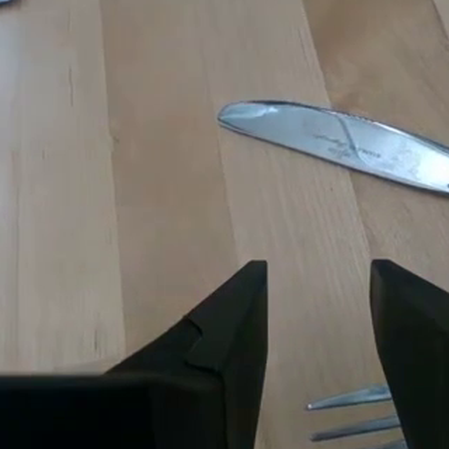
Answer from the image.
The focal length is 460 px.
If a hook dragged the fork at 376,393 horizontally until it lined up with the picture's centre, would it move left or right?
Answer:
left
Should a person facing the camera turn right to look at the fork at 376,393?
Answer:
no
